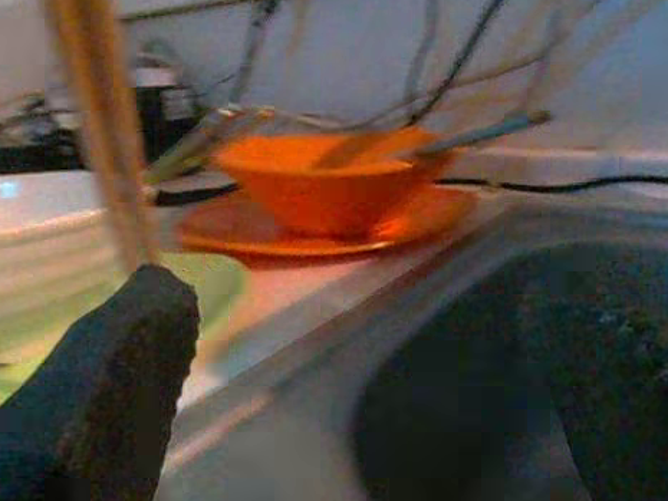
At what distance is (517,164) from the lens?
516mm

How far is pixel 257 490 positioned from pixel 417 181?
0.255 meters

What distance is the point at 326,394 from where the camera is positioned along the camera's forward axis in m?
0.217

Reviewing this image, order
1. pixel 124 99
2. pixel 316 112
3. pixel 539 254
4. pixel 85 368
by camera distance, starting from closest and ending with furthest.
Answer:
1. pixel 85 368
2. pixel 124 99
3. pixel 539 254
4. pixel 316 112

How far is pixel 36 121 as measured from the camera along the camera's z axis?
2.379 feet

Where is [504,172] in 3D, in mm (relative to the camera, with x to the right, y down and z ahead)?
(152, -69, 522)

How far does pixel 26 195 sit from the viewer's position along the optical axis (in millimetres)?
299

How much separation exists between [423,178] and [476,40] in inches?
5.40

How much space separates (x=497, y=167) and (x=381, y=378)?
1.091 ft

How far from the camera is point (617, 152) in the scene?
47.6 cm

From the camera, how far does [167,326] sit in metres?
0.083

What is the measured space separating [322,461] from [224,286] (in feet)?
0.412

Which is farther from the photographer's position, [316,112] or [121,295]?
[316,112]

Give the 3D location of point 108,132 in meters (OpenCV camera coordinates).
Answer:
(-0.049, -0.025, 0.124)

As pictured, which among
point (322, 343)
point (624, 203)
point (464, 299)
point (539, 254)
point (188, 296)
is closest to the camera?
point (188, 296)

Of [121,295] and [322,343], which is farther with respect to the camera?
[322,343]

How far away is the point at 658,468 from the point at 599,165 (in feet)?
1.502

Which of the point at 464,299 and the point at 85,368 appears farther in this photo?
the point at 464,299

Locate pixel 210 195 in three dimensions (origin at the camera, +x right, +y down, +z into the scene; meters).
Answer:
(-0.119, -0.052, 0.551)

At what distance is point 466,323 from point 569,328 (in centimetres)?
24.3

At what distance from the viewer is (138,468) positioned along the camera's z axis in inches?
2.82

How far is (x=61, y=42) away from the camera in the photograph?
0.361 feet

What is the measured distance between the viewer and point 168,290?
0.089 metres
